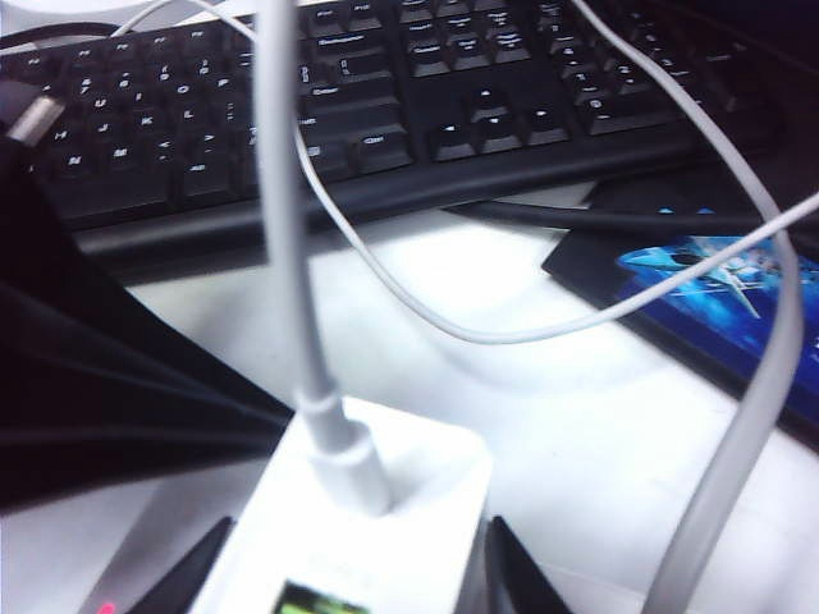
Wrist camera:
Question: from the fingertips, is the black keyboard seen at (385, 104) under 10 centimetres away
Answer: No

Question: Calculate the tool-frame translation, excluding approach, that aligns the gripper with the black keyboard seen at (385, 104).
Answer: 0.9 centimetres to the left and 2.4 centimetres up

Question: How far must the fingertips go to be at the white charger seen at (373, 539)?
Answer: Roughly 1.5 centimetres

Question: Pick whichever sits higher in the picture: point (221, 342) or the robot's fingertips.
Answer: Point (221, 342)

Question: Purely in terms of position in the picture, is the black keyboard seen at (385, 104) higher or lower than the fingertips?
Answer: Higher

